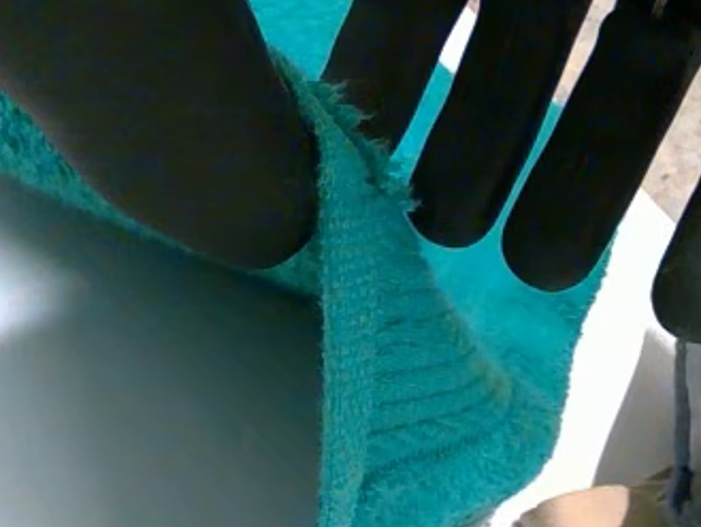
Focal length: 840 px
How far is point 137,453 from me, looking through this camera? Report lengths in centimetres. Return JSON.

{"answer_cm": 16.8}

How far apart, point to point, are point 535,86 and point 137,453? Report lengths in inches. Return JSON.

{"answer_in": 4.1}

